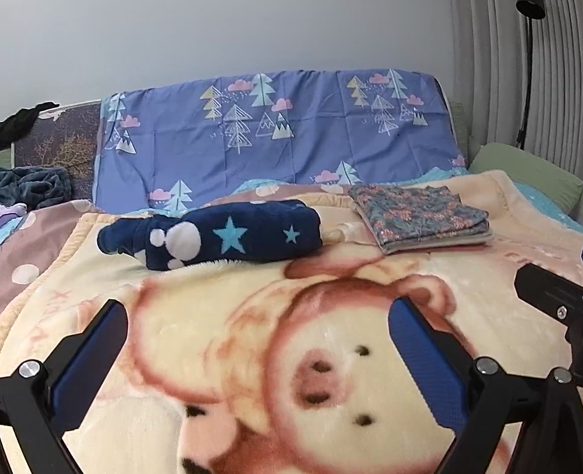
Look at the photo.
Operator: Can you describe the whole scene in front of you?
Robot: I'm looking at a bed covered with a cream blanket that has cartoon animal faces on it. A navy bundle and a folded patterned cloth lie towards the back, in front of a blue sheet draped over the head of the bed. There are pale curtains on the right and dark fabric on the left.
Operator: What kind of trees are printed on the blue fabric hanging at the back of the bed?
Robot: Stylized fir trees
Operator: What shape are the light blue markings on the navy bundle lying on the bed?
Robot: They are shaped like five-pointed stars.
Operator: Is it more than 33 cm from the camera to the rumpled dark teal blanket at [9, 186]? Answer yes or no.
Robot: Yes
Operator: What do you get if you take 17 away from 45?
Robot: Twenty-eight
Operator: Which has more distance from the camera: the navy fleece garment at [214, 237] or the cream blanket at [316, 390]?
Robot: The navy fleece garment
Operator: What's the camera's distance to the spot at pixel [371, 17]? (Unit: centimeters) No need to be exact.
Robot: Approx. 118 cm
